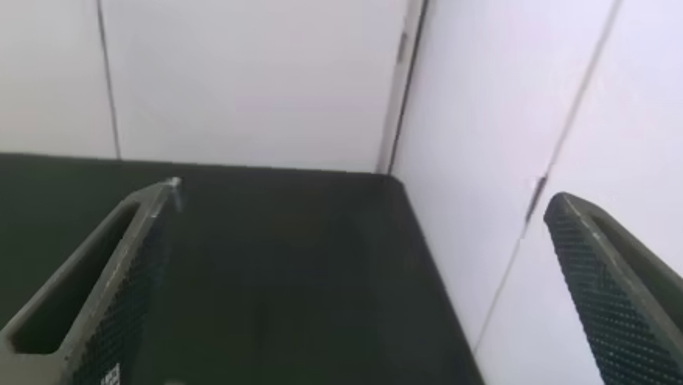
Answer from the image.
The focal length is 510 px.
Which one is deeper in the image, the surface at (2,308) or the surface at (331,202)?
surface at (331,202)
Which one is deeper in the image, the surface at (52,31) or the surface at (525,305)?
surface at (52,31)
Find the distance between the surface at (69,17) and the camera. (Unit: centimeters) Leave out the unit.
66.3
